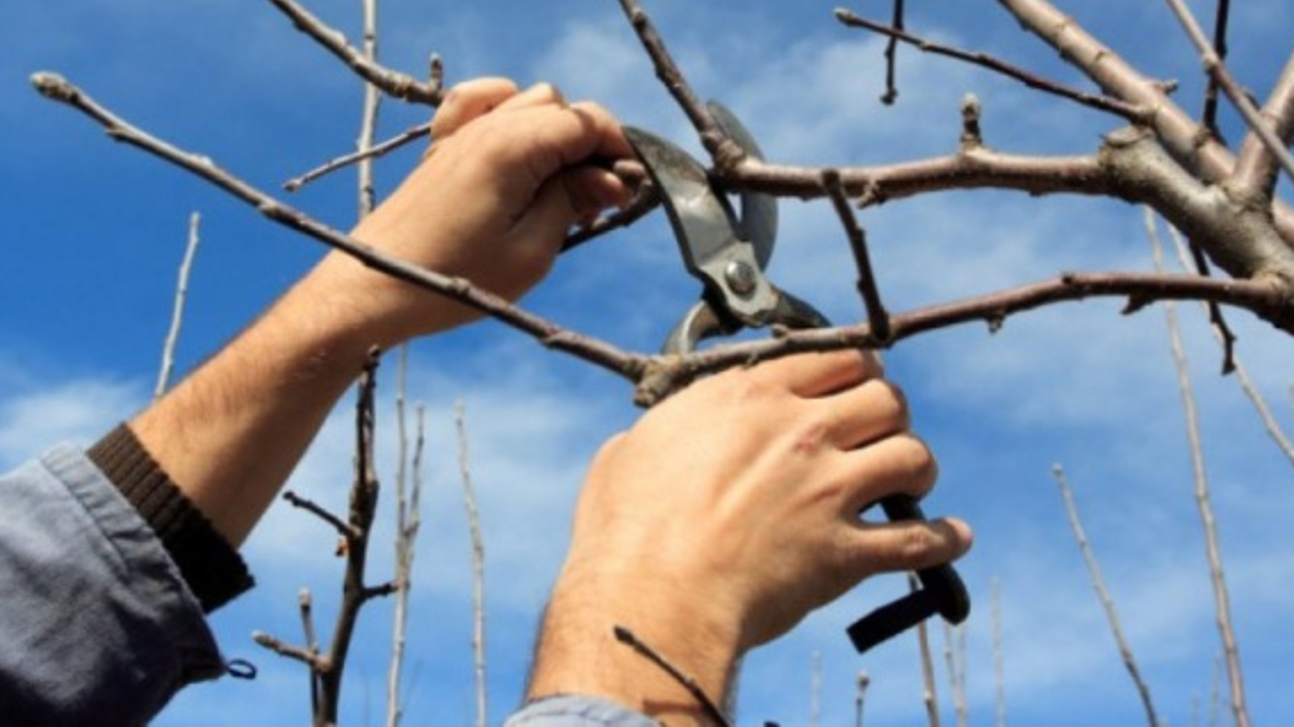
Depth estimate for the thin twig at pixel x=347, y=242, please.
Answer: ~79.3 centimetres
Estimate the camera's range to the surface at x=764, y=559.
Answer: ~82.1 centimetres
Tell me how far into the scene the surface at x=636, y=482 sits, measured from the camera.
Answer: ~83.8 centimetres
Given 37 centimetres, is the bare branch at pixel x=960, y=313 nearer the camera than that?
Answer: no
